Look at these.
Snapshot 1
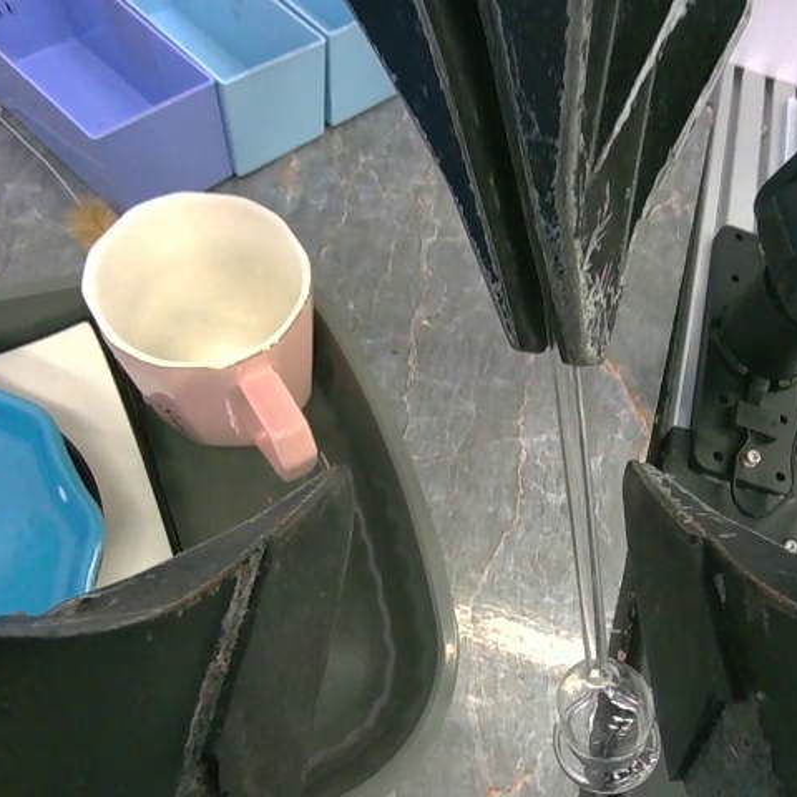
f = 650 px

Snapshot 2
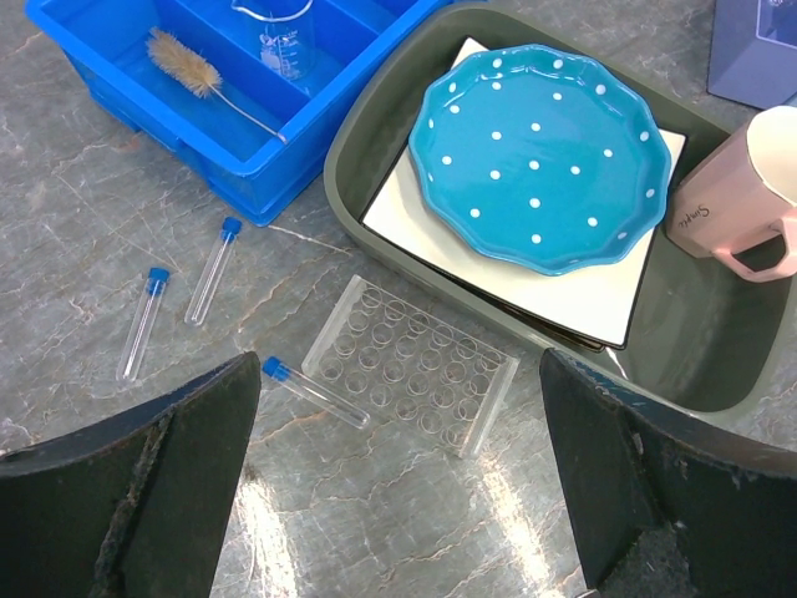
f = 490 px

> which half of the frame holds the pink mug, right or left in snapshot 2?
Right
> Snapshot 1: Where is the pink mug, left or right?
Left
